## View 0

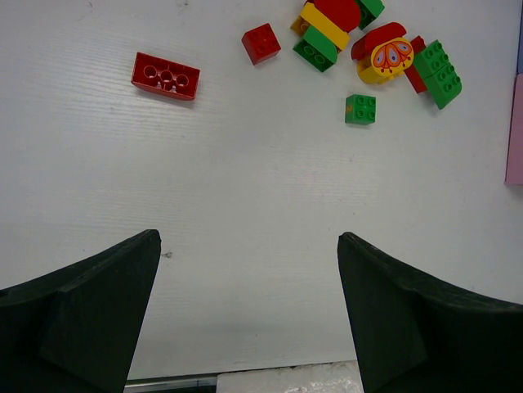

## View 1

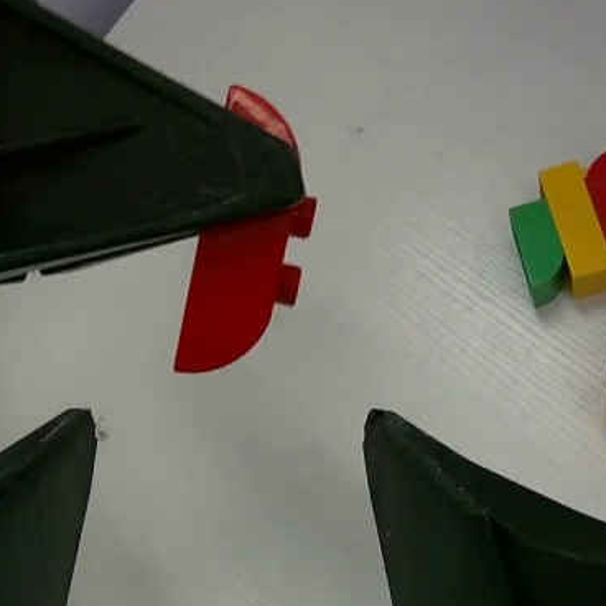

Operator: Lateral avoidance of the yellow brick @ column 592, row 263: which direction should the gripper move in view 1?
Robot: Left.
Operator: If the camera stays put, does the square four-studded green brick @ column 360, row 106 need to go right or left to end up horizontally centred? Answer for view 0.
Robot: Left.
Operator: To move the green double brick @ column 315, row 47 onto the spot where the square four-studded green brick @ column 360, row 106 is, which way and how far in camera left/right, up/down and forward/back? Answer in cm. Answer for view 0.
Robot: Right by 6.1 cm, down by 5.7 cm, forward by 3.2 cm.
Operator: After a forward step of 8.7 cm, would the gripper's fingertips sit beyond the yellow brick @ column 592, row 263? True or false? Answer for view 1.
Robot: False.
